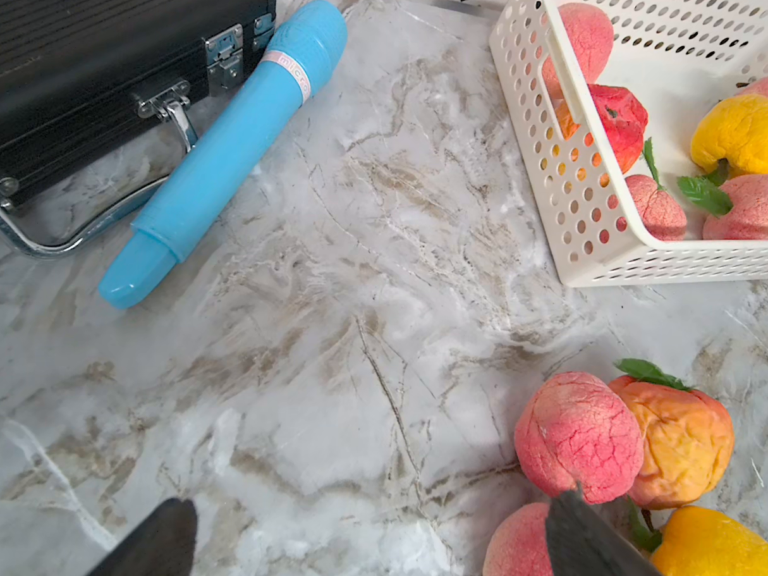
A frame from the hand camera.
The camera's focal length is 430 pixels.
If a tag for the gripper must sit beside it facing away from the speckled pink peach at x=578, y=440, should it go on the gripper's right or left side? Left.
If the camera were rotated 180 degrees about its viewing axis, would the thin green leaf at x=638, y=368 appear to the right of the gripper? No.
